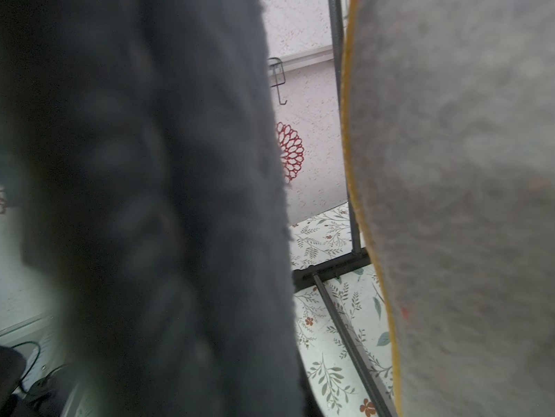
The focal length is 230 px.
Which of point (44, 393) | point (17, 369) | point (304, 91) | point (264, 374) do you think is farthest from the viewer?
point (304, 91)

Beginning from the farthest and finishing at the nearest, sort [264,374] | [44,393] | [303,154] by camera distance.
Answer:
1. [303,154]
2. [44,393]
3. [264,374]

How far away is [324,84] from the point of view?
62.6 cm

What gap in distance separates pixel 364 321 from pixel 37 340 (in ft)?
2.188

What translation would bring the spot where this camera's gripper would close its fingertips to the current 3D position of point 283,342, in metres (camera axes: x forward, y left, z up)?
(-0.029, -0.004, 0.013)

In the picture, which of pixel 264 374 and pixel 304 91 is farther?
pixel 304 91

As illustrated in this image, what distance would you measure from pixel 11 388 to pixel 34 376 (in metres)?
0.175

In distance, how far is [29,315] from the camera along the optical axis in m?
0.555

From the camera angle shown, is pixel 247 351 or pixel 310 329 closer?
pixel 247 351

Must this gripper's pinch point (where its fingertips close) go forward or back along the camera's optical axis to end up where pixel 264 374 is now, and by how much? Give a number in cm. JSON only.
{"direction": "back", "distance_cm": 3.6}

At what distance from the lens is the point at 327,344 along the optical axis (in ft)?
1.147

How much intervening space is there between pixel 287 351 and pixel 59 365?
1.922 ft

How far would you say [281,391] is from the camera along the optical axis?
6.1 centimetres

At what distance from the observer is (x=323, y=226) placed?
0.607 meters

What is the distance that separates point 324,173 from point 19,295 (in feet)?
2.729

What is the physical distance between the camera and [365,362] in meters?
0.319

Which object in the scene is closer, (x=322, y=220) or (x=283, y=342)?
(x=283, y=342)

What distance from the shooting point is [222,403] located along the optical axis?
2.58 inches

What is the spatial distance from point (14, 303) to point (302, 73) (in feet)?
2.856

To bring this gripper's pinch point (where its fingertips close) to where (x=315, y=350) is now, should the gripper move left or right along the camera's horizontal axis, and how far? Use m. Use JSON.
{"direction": "right", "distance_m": 0.058}

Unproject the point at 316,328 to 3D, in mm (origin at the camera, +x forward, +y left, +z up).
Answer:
(375, -61, -177)

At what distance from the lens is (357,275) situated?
448 millimetres

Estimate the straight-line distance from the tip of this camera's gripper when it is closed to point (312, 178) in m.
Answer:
0.641

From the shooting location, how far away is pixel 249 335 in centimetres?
6.1

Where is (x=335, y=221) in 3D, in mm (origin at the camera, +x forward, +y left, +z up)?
(616, -150, -30)

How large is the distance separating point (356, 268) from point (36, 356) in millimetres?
652

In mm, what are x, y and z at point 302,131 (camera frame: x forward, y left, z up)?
(651, -70, 202)
